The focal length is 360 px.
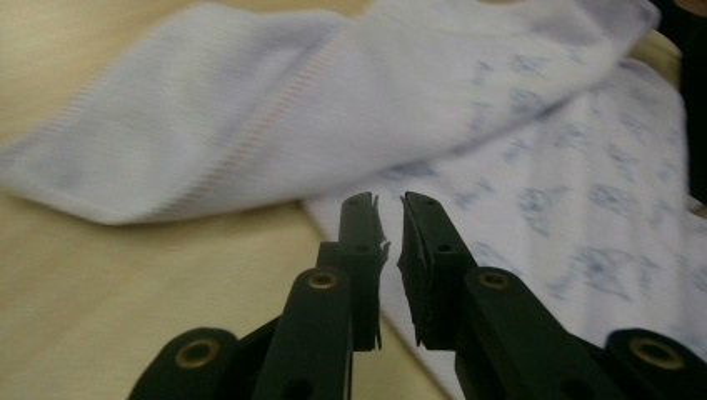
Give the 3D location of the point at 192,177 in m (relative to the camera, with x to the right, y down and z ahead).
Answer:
(-0.058, -0.008, 0.132)

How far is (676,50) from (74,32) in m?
0.547

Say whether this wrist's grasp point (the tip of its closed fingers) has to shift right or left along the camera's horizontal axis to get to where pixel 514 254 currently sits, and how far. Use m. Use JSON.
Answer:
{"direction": "right", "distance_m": 0.061}

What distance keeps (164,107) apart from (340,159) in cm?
8.0

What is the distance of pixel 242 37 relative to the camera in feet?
0.577

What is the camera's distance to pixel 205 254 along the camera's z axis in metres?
0.128

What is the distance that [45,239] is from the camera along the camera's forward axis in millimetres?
114

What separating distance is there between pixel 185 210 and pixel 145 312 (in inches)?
1.41

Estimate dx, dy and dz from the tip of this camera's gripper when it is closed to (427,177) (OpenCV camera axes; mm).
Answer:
(25, -17, 56)

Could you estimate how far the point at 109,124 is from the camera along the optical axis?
14.2 cm

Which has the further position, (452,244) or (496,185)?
(496,185)

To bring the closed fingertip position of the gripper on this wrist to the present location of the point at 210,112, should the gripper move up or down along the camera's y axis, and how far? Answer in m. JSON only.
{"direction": "up", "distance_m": 0.045}

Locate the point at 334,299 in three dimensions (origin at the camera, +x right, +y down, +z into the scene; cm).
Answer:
(-0.3, 1.8, 6.5)

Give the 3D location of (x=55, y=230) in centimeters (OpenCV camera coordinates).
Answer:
(-9.7, 1.0, 11.7)

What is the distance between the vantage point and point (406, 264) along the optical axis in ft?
0.302

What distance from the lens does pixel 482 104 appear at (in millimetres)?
199

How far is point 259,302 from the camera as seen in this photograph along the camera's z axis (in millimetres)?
126

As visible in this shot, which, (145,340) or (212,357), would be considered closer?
(212,357)

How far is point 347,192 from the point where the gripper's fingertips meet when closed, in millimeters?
41

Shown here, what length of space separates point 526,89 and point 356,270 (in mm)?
195

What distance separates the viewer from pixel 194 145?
148mm

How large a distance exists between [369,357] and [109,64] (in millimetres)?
164

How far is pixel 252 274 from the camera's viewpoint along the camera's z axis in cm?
13.0

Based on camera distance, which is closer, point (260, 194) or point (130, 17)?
point (260, 194)

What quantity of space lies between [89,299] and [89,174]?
0.046 m

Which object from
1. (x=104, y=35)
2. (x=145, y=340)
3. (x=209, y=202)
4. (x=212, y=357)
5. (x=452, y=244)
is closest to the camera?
(x=212, y=357)

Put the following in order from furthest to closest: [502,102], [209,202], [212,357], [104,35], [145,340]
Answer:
[502,102]
[104,35]
[209,202]
[145,340]
[212,357]
